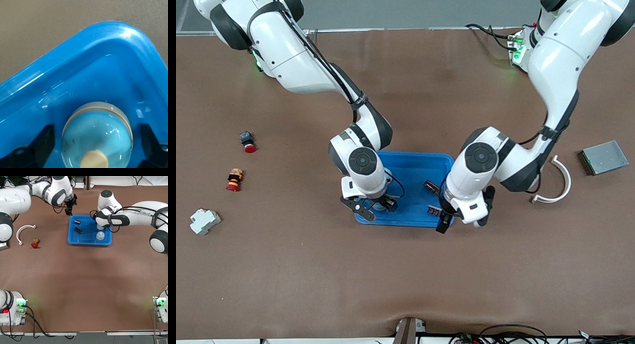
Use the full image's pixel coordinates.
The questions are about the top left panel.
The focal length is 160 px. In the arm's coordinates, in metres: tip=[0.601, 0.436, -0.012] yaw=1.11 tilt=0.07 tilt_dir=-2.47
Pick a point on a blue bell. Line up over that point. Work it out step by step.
Blue bell: pixel (97, 135)
Where the gripper would land: (97, 128)
Error right in the picture ≈ 0.005 m
Error up in the picture ≈ 0.015 m (measured parallel to the ground, though from here the point appears below the landing spot)
Picture right, in the arm's axes = (cos(yaw), sin(yaw)) = (cos(1.11), sin(1.11)) = (0.445, 0.896)
Picture up, in the arm's axes = (-sin(yaw), cos(yaw)) = (-0.896, 0.445)
Move = error right × picture right + error up × picture up = 0.005 × (0.445, 0.896) + 0.015 × (-0.896, 0.445) = (-0.011, 0.011) m
Target = tip + move = (0.601, 0.436) + (-0.011, 0.011) = (0.590, 0.447) m
Length of the move = √((-0.011)² + 0.011²) = 0.016 m
Lined up before the move (within 0.02 m)? 0.016 < 0.02, so yes
